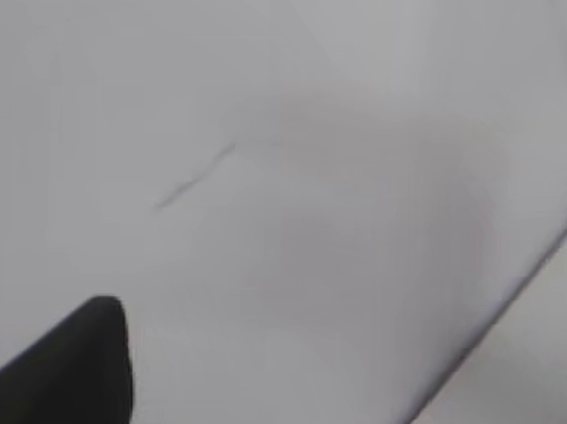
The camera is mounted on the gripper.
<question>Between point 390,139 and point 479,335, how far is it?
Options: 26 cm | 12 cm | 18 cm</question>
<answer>18 cm</answer>
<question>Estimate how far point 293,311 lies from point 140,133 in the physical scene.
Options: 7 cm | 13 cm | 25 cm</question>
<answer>13 cm</answer>
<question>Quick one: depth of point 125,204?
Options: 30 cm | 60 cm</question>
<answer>30 cm</answer>
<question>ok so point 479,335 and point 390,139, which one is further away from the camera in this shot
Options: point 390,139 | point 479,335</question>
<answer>point 479,335</answer>
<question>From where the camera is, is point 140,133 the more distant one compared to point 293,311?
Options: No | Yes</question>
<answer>No</answer>
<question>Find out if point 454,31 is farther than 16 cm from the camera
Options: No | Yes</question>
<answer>Yes</answer>
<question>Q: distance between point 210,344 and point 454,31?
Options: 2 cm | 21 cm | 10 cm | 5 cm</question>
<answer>21 cm</answer>
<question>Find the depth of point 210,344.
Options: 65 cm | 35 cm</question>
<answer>35 cm</answer>
